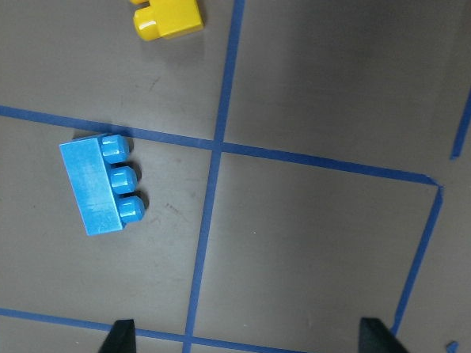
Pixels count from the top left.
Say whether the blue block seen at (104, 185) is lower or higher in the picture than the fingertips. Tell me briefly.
In the picture, the blue block seen at (104, 185) appears higher than the fingertips.
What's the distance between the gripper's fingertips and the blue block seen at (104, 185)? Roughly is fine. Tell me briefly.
About 9 in straight-line.
